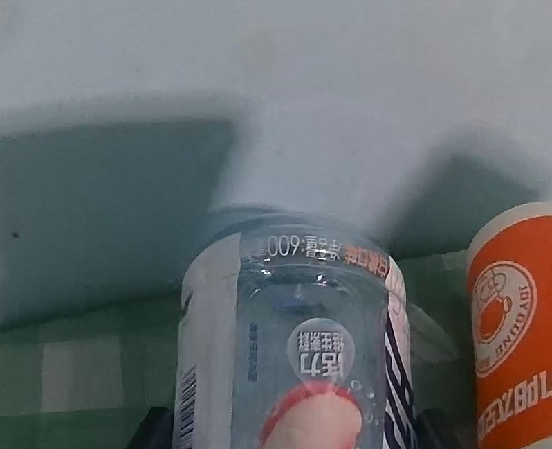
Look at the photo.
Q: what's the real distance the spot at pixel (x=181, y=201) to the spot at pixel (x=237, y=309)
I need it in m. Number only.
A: 0.055
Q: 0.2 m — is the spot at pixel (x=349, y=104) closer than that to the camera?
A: yes
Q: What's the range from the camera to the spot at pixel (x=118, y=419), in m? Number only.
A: 0.135
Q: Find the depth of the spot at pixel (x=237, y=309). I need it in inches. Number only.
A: 4.0
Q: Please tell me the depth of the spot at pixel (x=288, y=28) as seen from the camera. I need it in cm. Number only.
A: 10.3
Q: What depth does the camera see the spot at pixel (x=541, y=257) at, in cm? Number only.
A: 12.5
